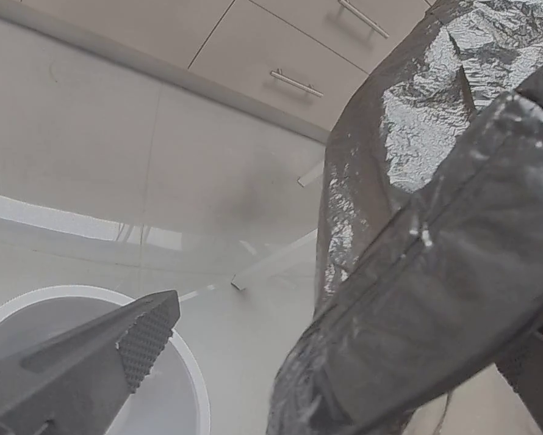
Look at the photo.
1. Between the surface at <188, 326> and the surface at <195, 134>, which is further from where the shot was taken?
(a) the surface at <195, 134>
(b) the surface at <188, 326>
a
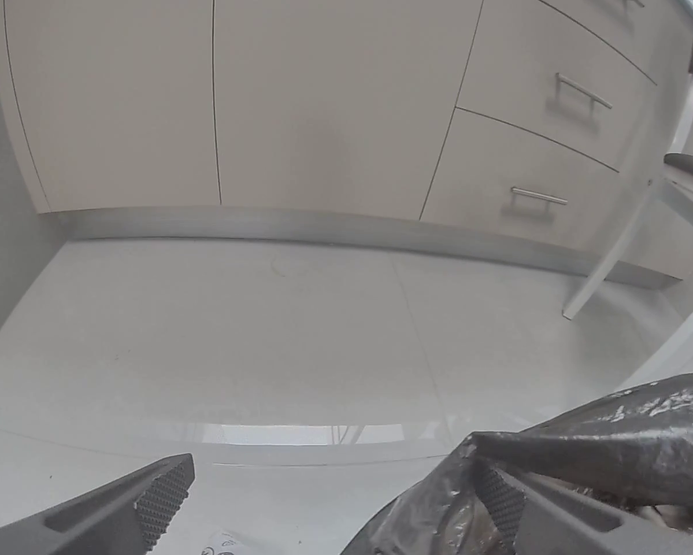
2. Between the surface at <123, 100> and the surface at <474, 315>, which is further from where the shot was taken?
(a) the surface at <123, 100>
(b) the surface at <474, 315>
b
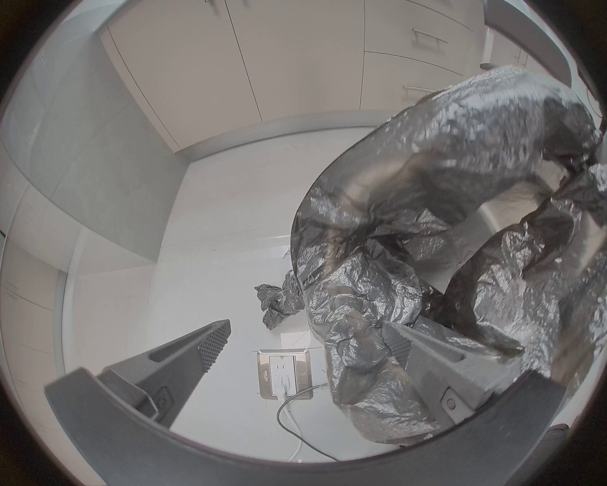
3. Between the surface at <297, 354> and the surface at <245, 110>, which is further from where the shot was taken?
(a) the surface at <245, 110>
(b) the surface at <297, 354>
a
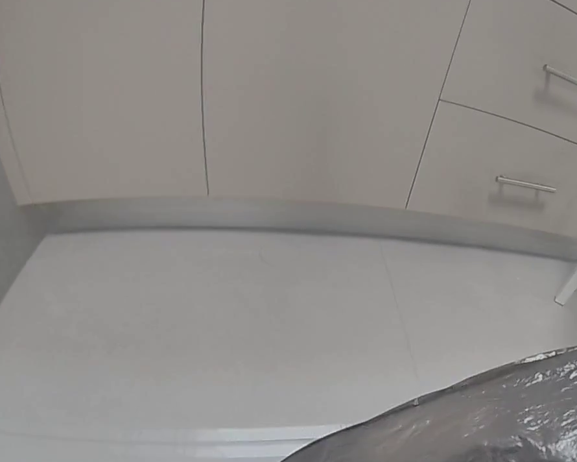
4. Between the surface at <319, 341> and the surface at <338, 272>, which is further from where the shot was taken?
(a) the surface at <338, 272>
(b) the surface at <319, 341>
a
